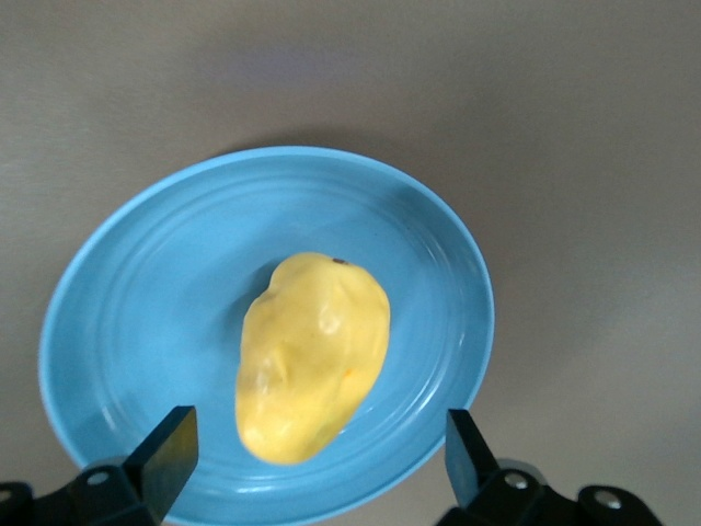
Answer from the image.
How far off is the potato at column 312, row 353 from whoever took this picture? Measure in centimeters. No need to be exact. around 16 cm
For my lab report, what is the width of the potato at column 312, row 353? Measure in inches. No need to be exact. around 2 in
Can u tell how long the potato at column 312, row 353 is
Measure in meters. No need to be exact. around 0.09 m
